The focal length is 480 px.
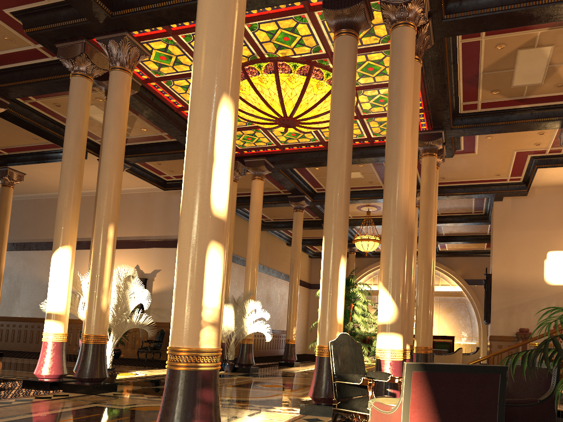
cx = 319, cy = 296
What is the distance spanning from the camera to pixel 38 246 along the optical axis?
19040mm

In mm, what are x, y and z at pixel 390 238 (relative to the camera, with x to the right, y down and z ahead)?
(926, -758, 6314)

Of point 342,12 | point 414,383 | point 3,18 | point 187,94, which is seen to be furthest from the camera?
point 187,94

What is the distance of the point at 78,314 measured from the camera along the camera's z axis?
830 centimetres

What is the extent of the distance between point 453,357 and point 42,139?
1331 cm

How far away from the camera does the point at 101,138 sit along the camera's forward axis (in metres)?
8.99

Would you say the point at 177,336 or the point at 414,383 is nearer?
the point at 414,383

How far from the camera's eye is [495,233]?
53.2ft

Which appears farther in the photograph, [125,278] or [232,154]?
[125,278]

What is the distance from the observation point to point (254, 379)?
11034 mm

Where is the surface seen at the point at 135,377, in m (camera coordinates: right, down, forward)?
(-3.91, 1.75, 10.25)

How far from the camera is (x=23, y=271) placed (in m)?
19.1

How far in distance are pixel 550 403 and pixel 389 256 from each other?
3.14 meters

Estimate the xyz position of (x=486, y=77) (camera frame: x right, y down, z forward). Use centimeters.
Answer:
(321, -426, 931)

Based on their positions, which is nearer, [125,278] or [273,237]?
[125,278]

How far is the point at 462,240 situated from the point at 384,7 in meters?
17.5

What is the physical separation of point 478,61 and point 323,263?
5249 mm

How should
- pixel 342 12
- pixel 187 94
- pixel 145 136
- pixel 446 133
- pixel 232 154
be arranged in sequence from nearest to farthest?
pixel 232 154, pixel 342 12, pixel 187 94, pixel 446 133, pixel 145 136

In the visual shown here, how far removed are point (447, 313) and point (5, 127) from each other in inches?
868

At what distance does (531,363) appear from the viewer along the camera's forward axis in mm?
2638

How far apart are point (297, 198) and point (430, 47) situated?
29.4ft

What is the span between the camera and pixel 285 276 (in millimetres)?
25712

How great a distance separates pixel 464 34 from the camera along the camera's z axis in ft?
24.8
